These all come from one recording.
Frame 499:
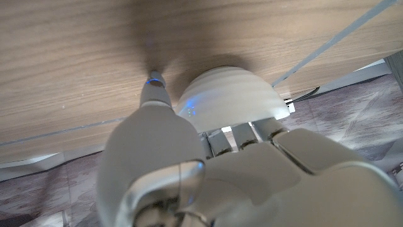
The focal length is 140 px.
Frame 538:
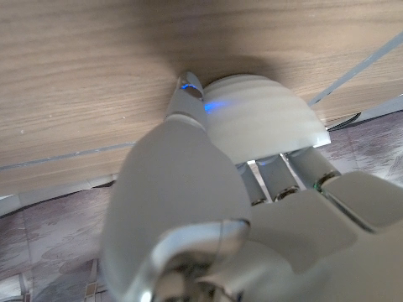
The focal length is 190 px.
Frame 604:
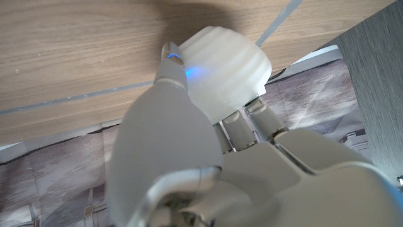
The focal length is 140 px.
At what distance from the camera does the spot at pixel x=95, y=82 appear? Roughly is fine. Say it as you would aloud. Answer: Two hundred seventeen millimetres.
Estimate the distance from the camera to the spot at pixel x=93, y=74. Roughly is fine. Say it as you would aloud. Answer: One hundred ninety-six millimetres.
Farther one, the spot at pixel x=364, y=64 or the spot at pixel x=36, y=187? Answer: The spot at pixel x=364, y=64.
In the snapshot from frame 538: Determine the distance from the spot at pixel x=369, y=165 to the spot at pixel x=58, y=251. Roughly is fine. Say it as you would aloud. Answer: Nine hundred nine millimetres.
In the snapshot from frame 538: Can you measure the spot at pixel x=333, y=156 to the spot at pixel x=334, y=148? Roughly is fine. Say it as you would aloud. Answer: Twenty-four millimetres.
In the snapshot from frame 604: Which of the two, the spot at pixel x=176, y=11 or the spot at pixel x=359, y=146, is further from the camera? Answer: The spot at pixel x=359, y=146.
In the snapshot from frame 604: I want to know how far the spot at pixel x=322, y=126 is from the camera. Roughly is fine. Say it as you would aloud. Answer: Five hundred forty-one millimetres.
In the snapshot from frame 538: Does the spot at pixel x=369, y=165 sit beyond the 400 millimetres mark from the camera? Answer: Yes.
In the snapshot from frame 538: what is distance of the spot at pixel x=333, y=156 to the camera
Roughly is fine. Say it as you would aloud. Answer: Five hundred twenty-two millimetres.
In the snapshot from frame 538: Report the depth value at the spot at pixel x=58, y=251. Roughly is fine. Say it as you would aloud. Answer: Five hundred thirty-six millimetres.
